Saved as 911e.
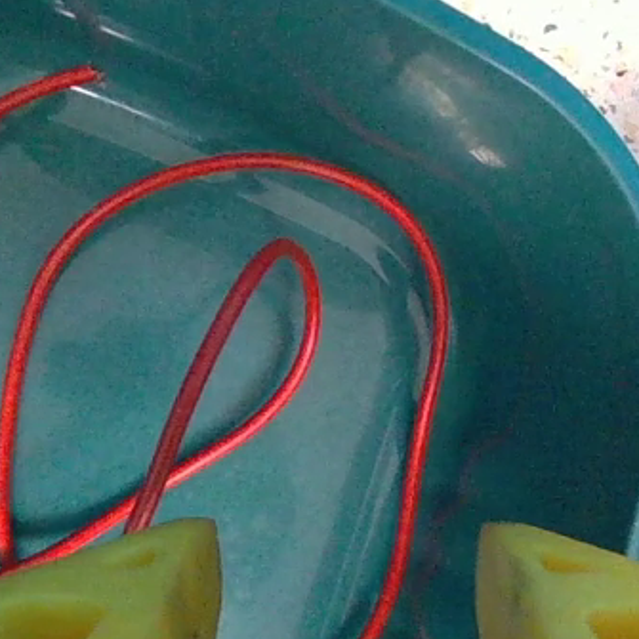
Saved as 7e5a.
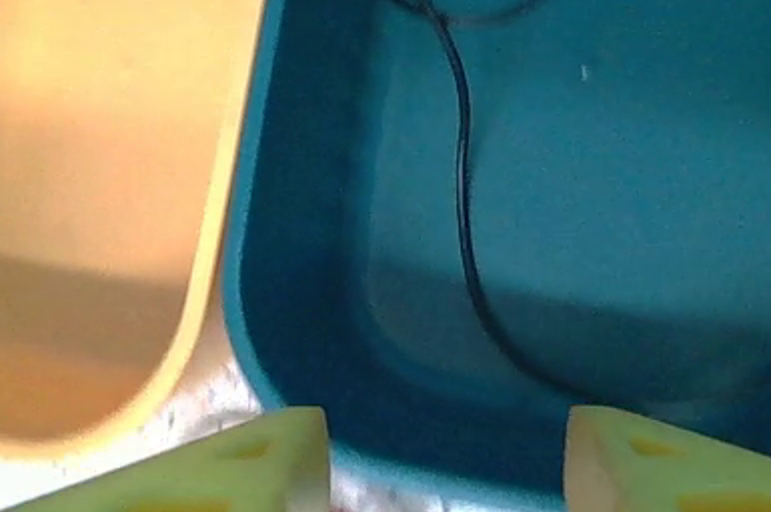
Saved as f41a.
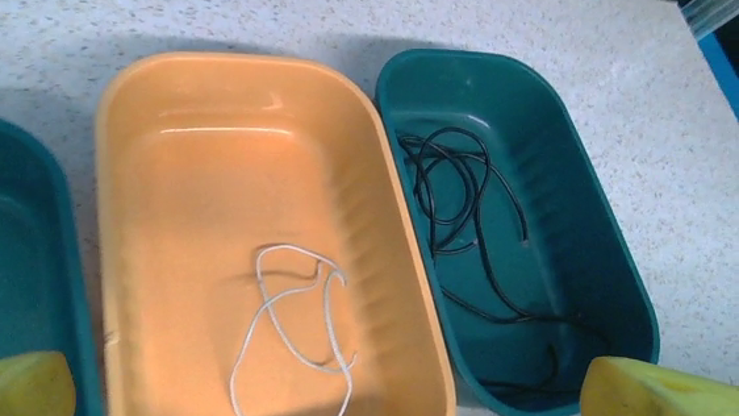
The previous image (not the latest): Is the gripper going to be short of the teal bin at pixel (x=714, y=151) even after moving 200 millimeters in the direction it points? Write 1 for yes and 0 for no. 0
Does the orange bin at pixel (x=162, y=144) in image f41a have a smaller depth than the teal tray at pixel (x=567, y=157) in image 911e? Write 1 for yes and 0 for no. 0
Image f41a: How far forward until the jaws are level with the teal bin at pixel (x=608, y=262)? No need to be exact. 230 millimeters
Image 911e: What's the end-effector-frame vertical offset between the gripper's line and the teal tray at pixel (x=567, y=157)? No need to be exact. Up: 37 millimeters
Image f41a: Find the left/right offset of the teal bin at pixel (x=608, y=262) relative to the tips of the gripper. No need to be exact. Right: 196 millimeters
